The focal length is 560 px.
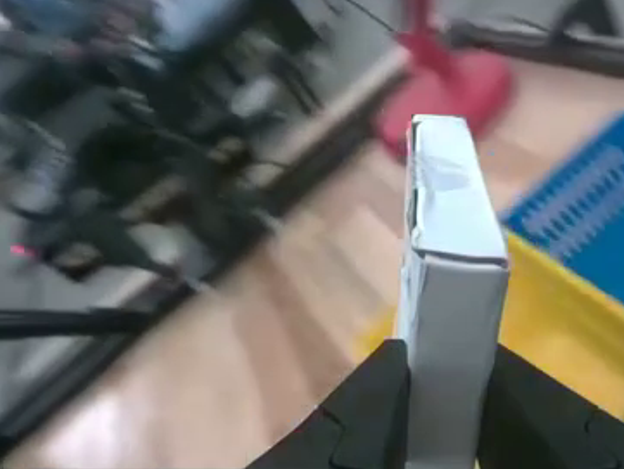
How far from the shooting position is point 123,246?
45.8 cm

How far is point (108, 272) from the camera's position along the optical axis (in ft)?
1.594

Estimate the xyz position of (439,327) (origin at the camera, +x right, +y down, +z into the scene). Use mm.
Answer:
(20, 14, 84)

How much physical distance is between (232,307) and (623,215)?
38.3 cm

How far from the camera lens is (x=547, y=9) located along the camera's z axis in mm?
2659

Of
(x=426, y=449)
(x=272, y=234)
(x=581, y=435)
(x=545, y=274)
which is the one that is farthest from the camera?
(x=272, y=234)

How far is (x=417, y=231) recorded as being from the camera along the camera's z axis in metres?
0.090

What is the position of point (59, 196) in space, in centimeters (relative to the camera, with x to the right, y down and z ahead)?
(-18.6, -2.7, 44.8)

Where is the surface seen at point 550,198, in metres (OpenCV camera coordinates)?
(0.148, -0.023, 0.336)

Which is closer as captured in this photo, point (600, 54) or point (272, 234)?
point (600, 54)

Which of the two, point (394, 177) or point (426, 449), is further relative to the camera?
point (394, 177)

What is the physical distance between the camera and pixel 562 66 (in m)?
0.517

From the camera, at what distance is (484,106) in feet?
1.703

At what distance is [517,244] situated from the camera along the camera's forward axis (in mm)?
308

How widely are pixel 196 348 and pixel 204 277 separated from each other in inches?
3.75

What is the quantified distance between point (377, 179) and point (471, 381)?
0.508 meters

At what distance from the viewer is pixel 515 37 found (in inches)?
22.72

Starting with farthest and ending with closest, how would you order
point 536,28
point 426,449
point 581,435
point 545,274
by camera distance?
point 536,28 > point 545,274 > point 426,449 > point 581,435

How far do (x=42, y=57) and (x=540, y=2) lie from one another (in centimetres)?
285.3

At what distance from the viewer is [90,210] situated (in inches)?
17.71

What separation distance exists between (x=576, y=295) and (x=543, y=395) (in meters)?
0.219

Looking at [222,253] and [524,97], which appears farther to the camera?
[222,253]
